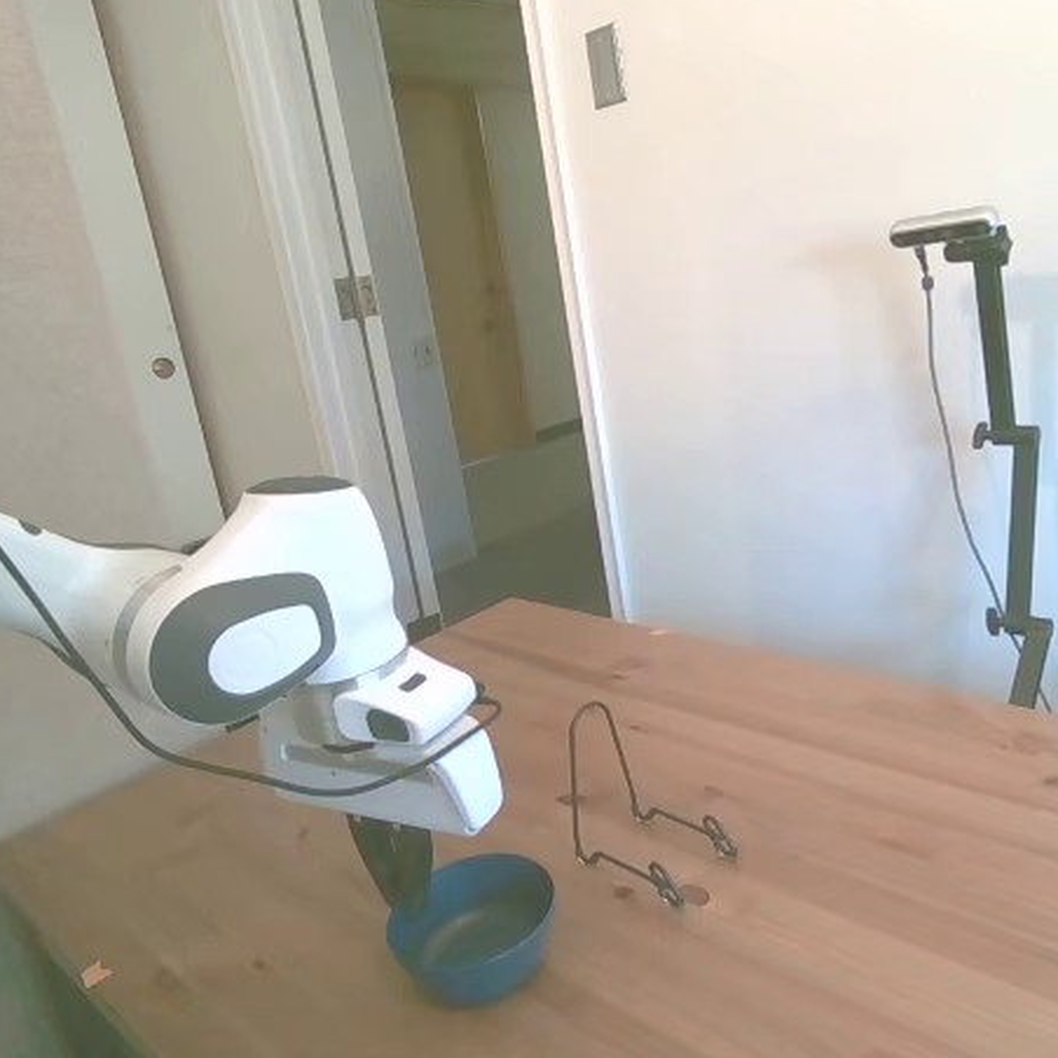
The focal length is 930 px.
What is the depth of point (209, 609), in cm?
52.9
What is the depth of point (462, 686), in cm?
64.0
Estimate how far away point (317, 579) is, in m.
0.581
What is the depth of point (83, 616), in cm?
57.8
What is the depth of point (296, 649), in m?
0.562
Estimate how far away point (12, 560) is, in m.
0.549
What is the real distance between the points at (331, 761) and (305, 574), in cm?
17.7
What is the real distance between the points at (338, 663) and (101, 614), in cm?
14.2
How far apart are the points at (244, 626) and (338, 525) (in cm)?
9.0
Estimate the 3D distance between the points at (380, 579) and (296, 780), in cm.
19.2
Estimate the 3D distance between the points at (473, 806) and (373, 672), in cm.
11.3
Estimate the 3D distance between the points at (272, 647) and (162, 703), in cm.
6.6
